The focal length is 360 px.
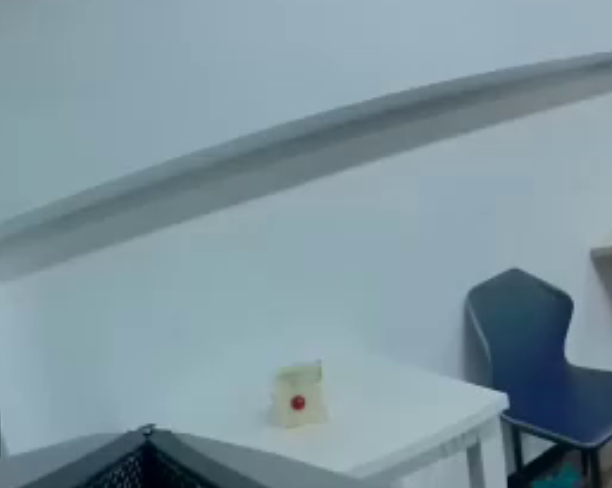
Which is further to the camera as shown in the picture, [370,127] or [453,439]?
[370,127]

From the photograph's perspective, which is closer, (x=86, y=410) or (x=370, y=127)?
(x=86, y=410)

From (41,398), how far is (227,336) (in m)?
0.665

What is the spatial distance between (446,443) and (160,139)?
3.218ft

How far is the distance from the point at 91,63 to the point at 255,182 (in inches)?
26.47

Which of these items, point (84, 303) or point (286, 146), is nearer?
point (84, 303)

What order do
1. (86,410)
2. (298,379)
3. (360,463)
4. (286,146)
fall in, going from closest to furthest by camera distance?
(360,463) < (298,379) < (86,410) < (286,146)

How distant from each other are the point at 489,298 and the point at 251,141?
0.954 metres

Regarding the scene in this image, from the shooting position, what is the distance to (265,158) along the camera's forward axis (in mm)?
1200

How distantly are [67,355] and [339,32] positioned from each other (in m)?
1.403

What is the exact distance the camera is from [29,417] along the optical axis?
0.837 m

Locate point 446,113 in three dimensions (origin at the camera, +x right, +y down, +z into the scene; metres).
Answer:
(0.554, -0.486, 1.415)

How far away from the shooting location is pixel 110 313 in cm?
99.5

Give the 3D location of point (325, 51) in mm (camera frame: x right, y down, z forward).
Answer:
(92, -614, 1140)

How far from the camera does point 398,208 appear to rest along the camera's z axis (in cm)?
129.3

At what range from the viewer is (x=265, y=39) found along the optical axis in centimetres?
109.7

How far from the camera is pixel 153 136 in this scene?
3.132 ft

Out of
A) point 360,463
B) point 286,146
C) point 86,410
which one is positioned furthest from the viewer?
point 286,146

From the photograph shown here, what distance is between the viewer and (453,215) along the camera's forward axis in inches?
52.95

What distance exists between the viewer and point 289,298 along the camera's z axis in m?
1.149

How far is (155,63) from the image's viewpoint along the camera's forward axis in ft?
3.265

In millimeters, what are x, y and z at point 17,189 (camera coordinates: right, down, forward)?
(-831, -179, 823)

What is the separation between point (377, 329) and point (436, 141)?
70.8cm
